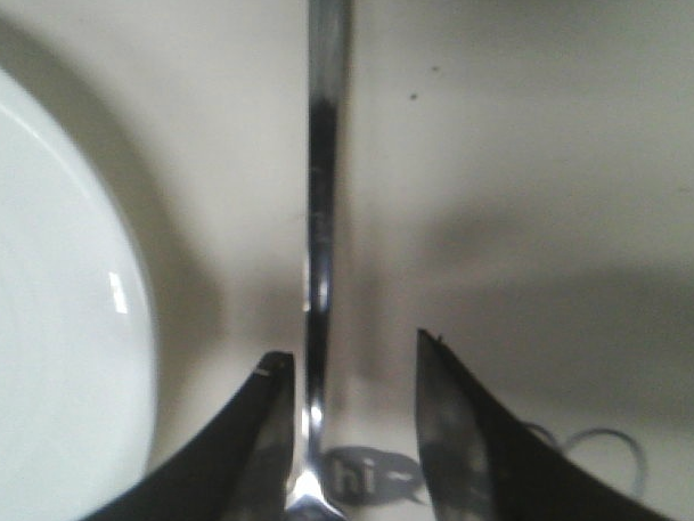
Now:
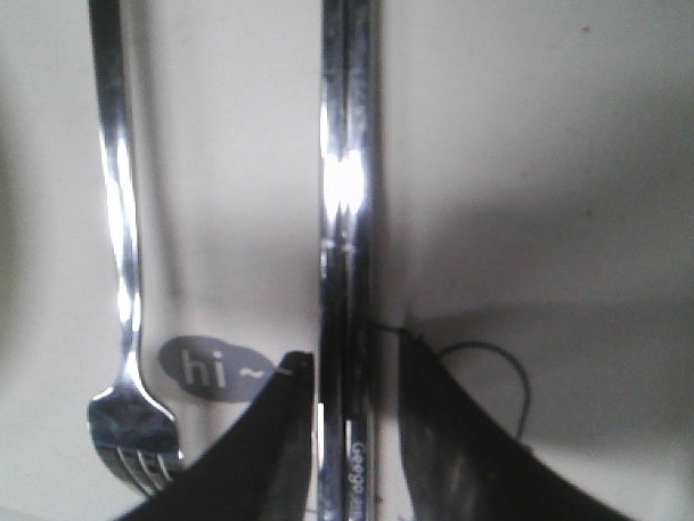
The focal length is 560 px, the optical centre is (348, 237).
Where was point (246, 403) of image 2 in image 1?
[394, 506]
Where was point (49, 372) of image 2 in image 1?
hidden
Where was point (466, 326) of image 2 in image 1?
[592, 416]
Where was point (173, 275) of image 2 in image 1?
[332, 391]
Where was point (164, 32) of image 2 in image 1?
[343, 193]
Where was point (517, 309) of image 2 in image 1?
[633, 398]
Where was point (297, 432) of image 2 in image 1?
on the gripper
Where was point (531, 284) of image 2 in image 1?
[643, 377]
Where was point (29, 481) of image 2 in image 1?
out of view
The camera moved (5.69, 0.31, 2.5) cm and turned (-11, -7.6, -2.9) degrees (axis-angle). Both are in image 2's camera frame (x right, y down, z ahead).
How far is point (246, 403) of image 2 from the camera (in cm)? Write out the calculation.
In image 1: (394, 506)
Lens distortion: small
With the camera's turn undone = (394, 506) rotated by (11, 7.6, 2.9) degrees = (454, 390)
Shift in x = 454 - 246 = 208 px
Pixels from centre = 454 - 348 = 106 px
Depth = (focal length * move right - pixels from centre * move ahead) / shift = (560 * 5.69 - 106 * 2.5) / 208 = (3186.4 - 265) / 208 = 2921.4 / 208 = 14.0 cm
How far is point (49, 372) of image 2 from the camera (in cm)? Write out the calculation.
In image 1: hidden, so can't triangulate
Depth by eye: about 15.3 cm
